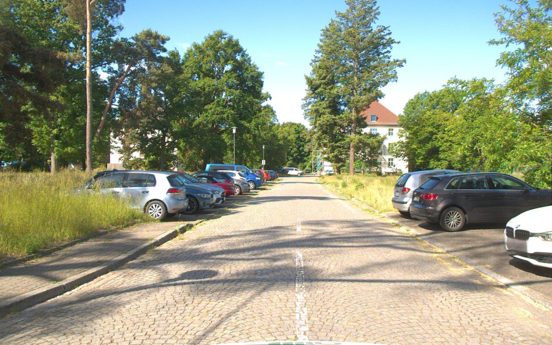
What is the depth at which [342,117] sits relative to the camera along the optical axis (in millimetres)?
76305

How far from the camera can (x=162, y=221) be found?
13.9m

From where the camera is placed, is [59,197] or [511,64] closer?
[59,197]

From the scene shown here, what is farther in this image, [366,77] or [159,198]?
[366,77]

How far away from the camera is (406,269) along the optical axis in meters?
7.48

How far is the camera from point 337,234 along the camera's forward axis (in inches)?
449

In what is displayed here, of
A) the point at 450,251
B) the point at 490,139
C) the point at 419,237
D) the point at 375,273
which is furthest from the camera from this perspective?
the point at 490,139

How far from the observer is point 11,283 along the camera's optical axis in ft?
20.5

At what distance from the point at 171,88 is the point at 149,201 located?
6190 centimetres

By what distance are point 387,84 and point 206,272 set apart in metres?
71.3

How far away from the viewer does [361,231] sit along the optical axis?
12.0m

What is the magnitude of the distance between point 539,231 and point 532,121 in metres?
12.4

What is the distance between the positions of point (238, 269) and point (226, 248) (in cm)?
206

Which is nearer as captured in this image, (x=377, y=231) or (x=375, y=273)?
(x=375, y=273)

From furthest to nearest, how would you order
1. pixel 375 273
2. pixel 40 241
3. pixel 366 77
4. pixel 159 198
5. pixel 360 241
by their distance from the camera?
1. pixel 366 77
2. pixel 159 198
3. pixel 360 241
4. pixel 40 241
5. pixel 375 273

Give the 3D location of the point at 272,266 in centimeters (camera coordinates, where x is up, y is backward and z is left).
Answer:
(-148, -746, 13)

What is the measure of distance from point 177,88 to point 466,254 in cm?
7096

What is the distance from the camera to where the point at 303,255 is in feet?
27.7

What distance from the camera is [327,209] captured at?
18.2m

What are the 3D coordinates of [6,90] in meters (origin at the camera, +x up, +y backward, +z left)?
(2.24, -13.73, 8.11)

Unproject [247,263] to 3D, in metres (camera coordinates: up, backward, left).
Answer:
(-1.54, -7.95, 0.57)

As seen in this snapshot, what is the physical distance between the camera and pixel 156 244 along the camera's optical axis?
32.1 ft

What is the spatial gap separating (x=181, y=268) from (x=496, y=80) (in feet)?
47.2
